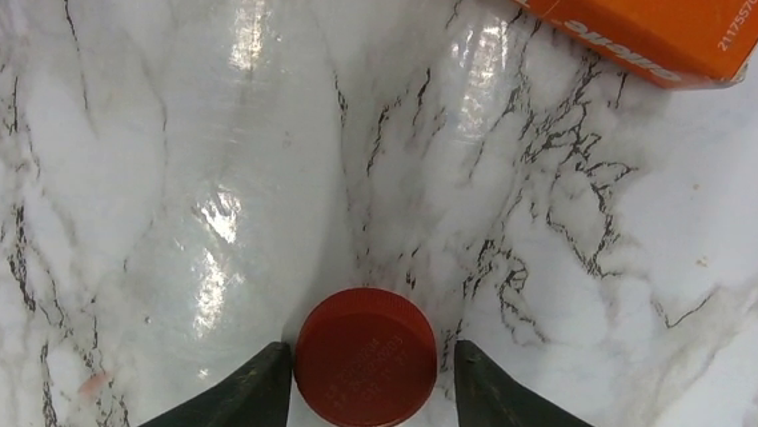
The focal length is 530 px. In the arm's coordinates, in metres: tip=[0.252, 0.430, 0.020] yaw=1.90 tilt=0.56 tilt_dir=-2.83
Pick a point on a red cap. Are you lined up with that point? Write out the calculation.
Red cap: pixel (367, 346)
Going straight down, the gripper lands at: (371, 352)
Offset right in the picture ≈ -0.001 m
Offset up in the picture ≈ 0.006 m
Picture right, in the arm's axes = (cos(yaw), sin(yaw)) = (cos(1.90), sin(1.90)) = (-0.323, 0.946)
Picture up, in the arm's axes = (-sin(yaw), cos(yaw)) = (-0.946, -0.323)
Move = offset right × picture right + offset up × picture up = -0.001 × (-0.323, 0.946) + 0.006 × (-0.946, -0.323) = (-0.005, -0.003) m
New position = tip + move = (0.252, 0.430) + (-0.005, -0.003) = (0.247, 0.427) m
Length of the move = √((-0.005)² + (-0.003)²) = 0.006 m
Lined up (within 0.02 m)? 0.006 < 0.02, so yes
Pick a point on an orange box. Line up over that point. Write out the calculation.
Orange box: pixel (684, 23)
Going straight down, the gripper lands at: (371, 352)
Offset right in the picture ≈ 0.064 m
Offset up in the picture ≈ 0.081 m
Picture right, in the arm's axes = (cos(yaw), sin(yaw)) = (cos(1.90), sin(1.90)) = (-0.323, 0.946)
Picture up, in the arm's axes = (-sin(yaw), cos(yaw)) = (-0.946, -0.323)
Move = offset right × picture right + offset up × picture up = 0.064 × (-0.323, 0.946) + 0.081 × (-0.946, -0.323) = (-0.097, 0.034) m
New position = tip + move = (0.252, 0.430) + (-0.097, 0.034) = (0.155, 0.464) m
Length of the move = √((-0.097)² + 0.034²) = 0.103 m
Lined up already (within 0.02 m)? 0.103 ≥ 0.02, so no
